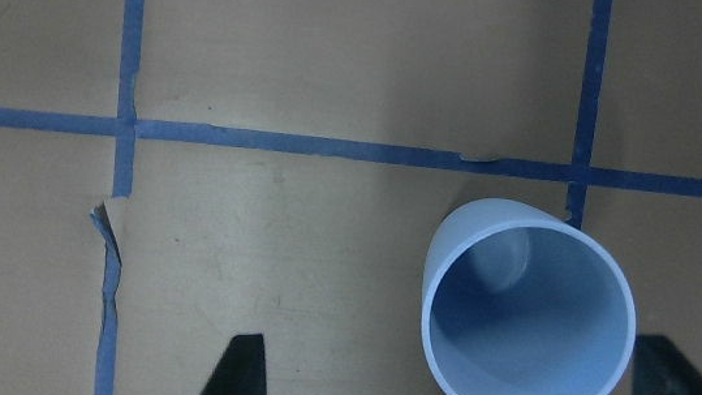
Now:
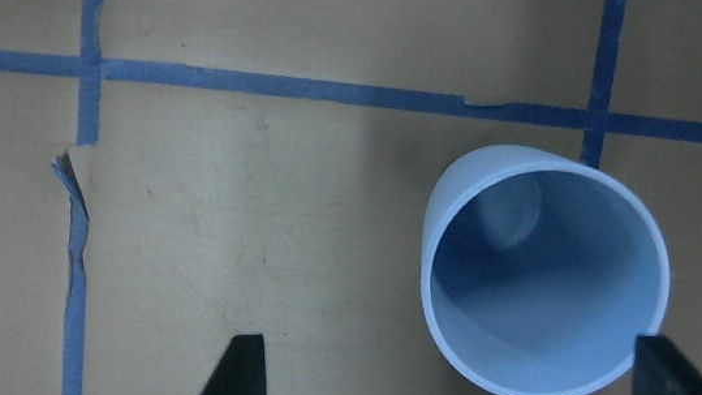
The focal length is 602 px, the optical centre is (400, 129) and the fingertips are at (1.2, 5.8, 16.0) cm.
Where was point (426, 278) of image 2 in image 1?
[426, 319]
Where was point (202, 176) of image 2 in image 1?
[224, 225]
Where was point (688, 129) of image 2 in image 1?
[661, 182]
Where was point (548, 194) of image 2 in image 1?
[535, 247]
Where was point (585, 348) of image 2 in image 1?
[566, 382]
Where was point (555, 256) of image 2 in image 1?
[541, 302]
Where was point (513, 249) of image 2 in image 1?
[505, 293]
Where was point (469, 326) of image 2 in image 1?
[464, 363]
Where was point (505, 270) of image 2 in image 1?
[497, 313]
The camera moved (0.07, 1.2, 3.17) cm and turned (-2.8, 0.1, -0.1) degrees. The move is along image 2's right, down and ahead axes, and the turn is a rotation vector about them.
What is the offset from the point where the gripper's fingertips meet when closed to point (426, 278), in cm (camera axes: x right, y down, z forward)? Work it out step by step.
Match in image 1: (426, 319)
Lens distortion: small
With the camera's turn undone = (426, 319) rotated by (2.8, -0.1, 0.1) degrees = (424, 287)
Parallax in y = 287 − 278 = 9 px, too small to triangulate
Depth by eye ≈ 17.9 cm
Right of the camera = (x − centre x) × depth ÷ focal length = (426 − 400) × 17.9 ÷ 602 = 0.8 cm
Down from the camera = (y − centre y) × depth ÷ focal length = (278 − 129) × 17.9 ÷ 602 = 4.4 cm
Offset = (right, down, depth) − fingertips = (0.8, 4.4, 17.9) − (1.2, 5.8, 16.0) = (-0.4, -1.4, 1.9) cm
Between the fingers? no
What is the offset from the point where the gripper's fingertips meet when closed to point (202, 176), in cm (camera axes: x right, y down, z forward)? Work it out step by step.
Match in image 1: (224, 225)
Lens distortion: small
With the camera's turn undone = (224, 225) rotated by (2.8, -0.1, 0.1) degrees = (224, 195)
Parallax in x = 224 − 202 = 22 px
Pixels from centre = 224 − 400 = -176 px
Depth = (focal length × move right − pixels from centre × move ahead) ÷ parallax = (602 × 0.07 − (-176) × 3.17) ÷ 22 = (42.14 − (-557.92)) ÷ 22 = 600.06 ÷ 22 = 27.3 cm
Right of the camera = (x − centre x) × depth ÷ focal length = (202 − 400) × 27.3 ÷ 602 = -9.0 cm
Down from the camera = (y − centre y) × depth ÷ focal length = (176 − 129) × 27.3 ÷ 602 = 2.1 cm
Offset = (right, down, depth) − fingertips = (-9.0, 2.1, 27.3) − (1.2, 5.8, 16.0) = (-10.2, -3.7, 11.3) cm
Between the fingers? no
